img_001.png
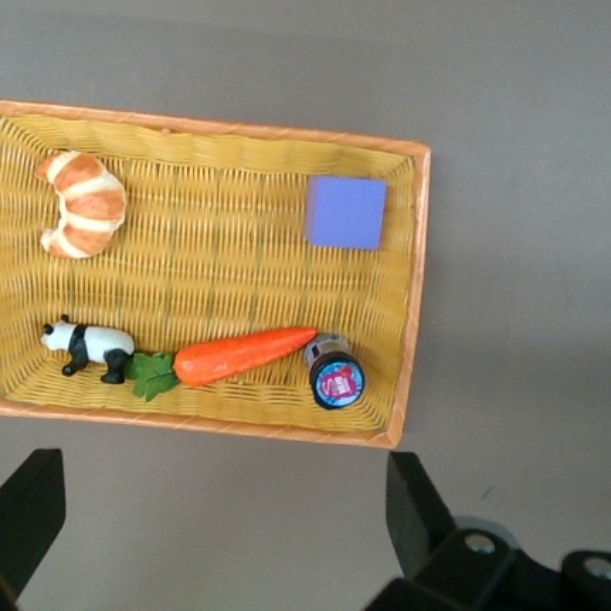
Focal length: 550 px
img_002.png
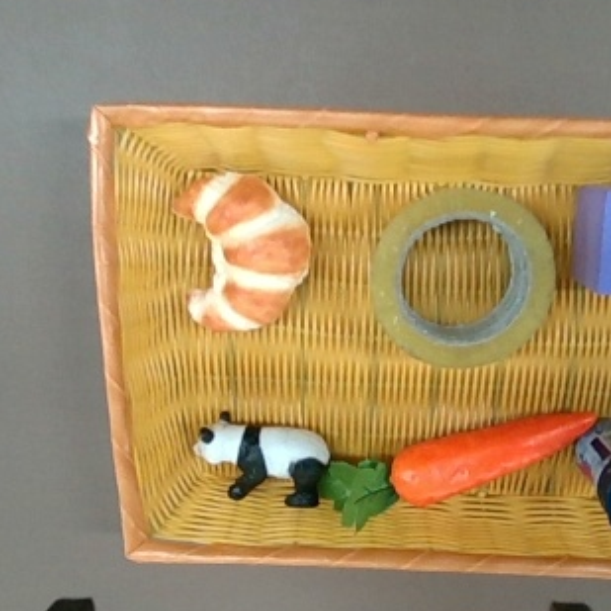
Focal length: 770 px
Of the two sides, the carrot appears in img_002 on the right.
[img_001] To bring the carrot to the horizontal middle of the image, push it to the right.
